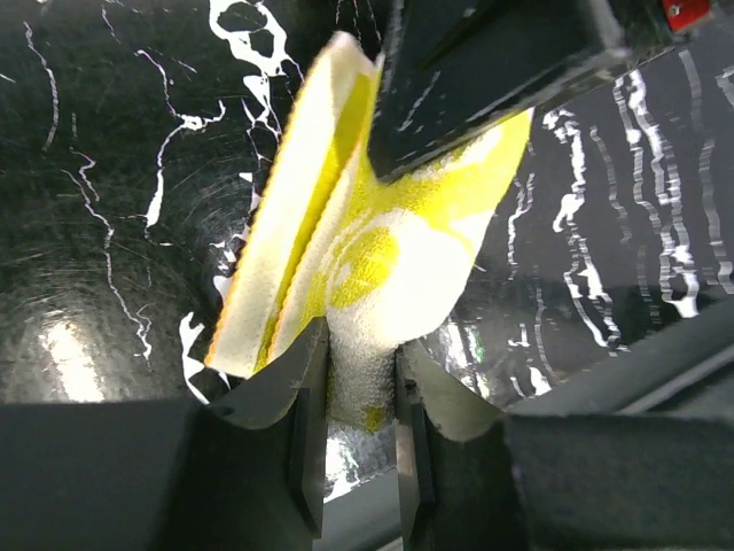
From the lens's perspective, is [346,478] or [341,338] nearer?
[341,338]

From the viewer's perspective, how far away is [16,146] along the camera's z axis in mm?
137

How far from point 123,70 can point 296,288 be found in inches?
3.67

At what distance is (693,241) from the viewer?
243 millimetres

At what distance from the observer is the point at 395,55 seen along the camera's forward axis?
126 millimetres

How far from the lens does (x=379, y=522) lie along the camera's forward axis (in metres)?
0.18

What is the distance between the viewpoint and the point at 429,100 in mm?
121

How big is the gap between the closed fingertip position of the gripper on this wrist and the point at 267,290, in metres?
0.04

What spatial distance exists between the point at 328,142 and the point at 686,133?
209mm

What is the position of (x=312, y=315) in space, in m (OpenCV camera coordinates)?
(-0.018, 0.011, 0.140)

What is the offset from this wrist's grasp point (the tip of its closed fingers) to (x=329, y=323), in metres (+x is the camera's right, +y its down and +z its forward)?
(-0.009, -0.007, -0.020)

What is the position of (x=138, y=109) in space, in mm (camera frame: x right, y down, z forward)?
(-78, -57, 149)

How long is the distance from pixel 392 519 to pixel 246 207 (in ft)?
0.45

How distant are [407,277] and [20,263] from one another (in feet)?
0.40

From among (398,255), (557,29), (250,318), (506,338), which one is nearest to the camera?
(557,29)

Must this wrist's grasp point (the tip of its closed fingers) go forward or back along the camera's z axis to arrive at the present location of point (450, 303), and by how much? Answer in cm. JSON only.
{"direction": "back", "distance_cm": 2.5}

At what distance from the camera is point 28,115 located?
139 mm

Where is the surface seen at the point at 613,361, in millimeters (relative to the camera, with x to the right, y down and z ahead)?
(123, 41, 224)

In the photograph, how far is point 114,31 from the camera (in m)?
0.15

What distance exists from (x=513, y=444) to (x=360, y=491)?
0.508ft

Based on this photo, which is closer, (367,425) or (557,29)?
(557,29)

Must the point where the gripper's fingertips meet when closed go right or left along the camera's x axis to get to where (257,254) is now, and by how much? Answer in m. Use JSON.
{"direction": "left", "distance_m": 0.036}

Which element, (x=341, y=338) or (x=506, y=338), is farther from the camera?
(x=506, y=338)

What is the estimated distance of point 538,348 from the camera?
20.6 centimetres

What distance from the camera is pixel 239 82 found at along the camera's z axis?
161mm

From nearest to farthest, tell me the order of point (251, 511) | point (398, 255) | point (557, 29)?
point (251, 511) → point (557, 29) → point (398, 255)

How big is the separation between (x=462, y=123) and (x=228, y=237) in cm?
9.0
